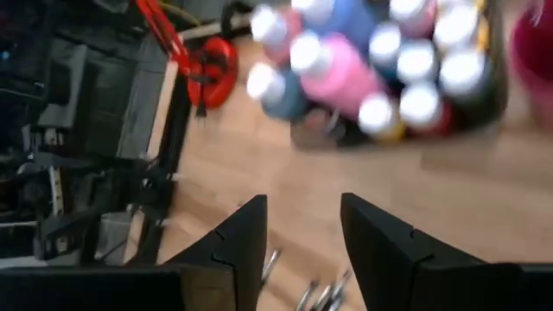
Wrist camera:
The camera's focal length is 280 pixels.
Give me the range from the camera to the surface at (537, 83). (Unit: centimetres)

14.6

Order the surface at (123, 140) and the surface at (324, 245) by distance to the camera: which is closest?

surface at (324, 245)

Along the viewing direction, how far away is the surface at (212, 223) (centimetres)?

52.7

Which would the camera see as farther away: the surface at (443, 190) or the surface at (314, 85)?

surface at (443, 190)

Could you tell me how far apart the surface at (212, 223) and the surface at (324, 245) really are (centimetres)?

25.0

At what distance from the camera does the surface at (197, 178) appear (centimetres)?

58.7

